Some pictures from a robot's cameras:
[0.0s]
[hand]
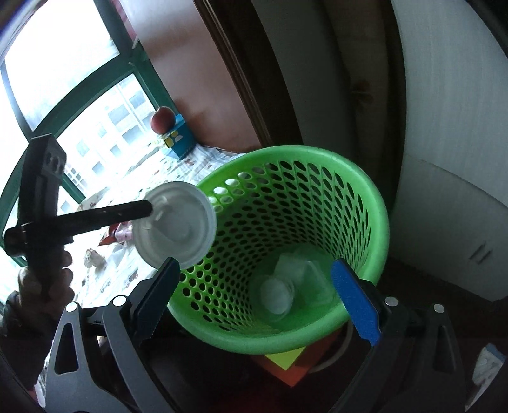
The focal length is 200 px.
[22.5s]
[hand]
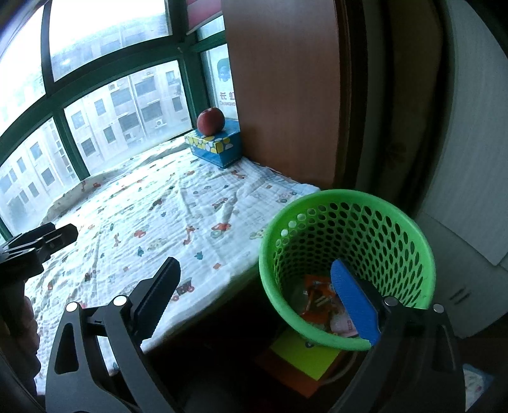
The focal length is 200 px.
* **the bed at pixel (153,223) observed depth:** 42.2cm
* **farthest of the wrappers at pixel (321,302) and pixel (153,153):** pixel (153,153)
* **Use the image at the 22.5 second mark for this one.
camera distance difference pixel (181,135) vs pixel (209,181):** 35.2cm
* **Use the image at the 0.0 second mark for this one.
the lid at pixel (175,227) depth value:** 19.7cm
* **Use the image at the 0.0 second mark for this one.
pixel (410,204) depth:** 41.2cm
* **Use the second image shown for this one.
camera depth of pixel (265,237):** 27.2cm
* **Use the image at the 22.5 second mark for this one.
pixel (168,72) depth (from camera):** 66.6cm
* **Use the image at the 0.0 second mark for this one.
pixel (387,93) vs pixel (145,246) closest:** pixel (145,246)
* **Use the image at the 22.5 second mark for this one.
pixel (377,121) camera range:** 46.4cm
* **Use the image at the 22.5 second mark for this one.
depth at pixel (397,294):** 24.6cm
